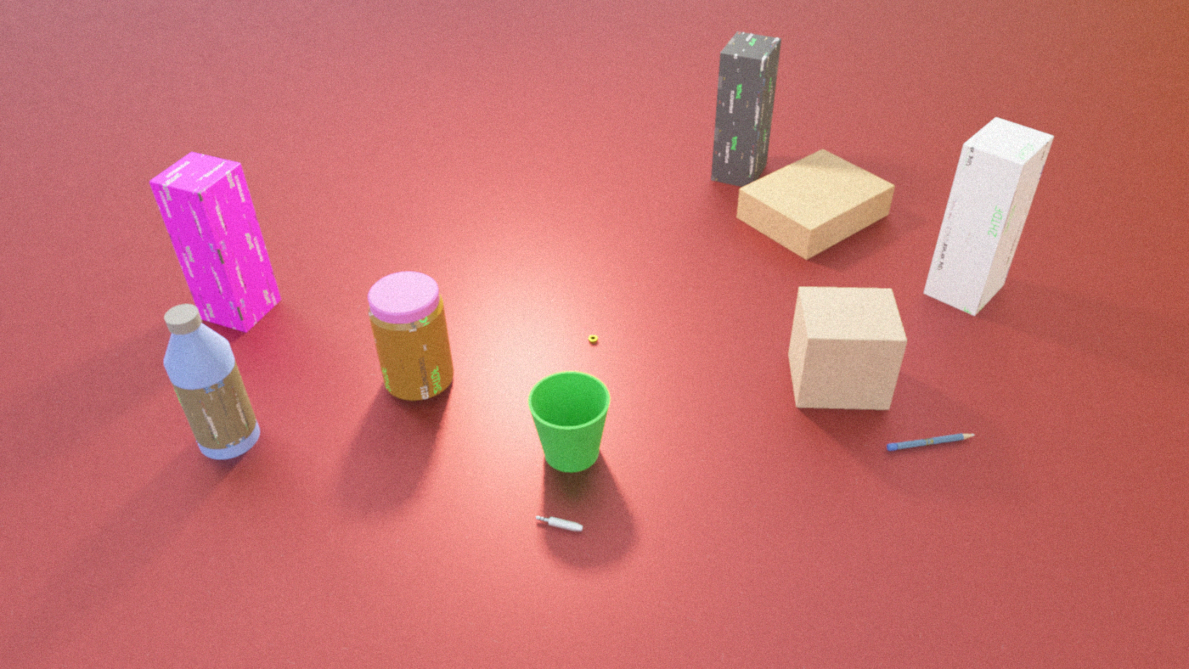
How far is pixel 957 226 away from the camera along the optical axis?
107.7 cm

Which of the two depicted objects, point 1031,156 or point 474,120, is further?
point 474,120

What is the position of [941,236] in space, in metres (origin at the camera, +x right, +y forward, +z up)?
(0.404, 1.098, 0.114)

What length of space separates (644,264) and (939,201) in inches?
17.26

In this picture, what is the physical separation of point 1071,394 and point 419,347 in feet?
2.301

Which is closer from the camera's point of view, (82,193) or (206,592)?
(206,592)

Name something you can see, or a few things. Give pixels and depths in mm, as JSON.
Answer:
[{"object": "cup", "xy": [569, 409], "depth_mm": 972}]

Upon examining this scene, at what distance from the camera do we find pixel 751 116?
127.3 centimetres

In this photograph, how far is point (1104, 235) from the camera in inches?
48.92

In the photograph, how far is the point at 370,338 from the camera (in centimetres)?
111.0

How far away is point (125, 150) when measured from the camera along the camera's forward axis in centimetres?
145.6

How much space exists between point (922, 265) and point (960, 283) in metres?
0.093

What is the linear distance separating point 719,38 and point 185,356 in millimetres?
1189

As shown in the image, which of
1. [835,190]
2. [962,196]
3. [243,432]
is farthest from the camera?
[835,190]

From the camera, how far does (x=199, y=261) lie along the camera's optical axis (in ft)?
3.510

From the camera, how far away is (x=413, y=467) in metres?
0.957

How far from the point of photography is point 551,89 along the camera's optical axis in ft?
5.213

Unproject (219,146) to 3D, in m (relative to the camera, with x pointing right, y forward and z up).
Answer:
(-0.582, 1.461, 0.292)
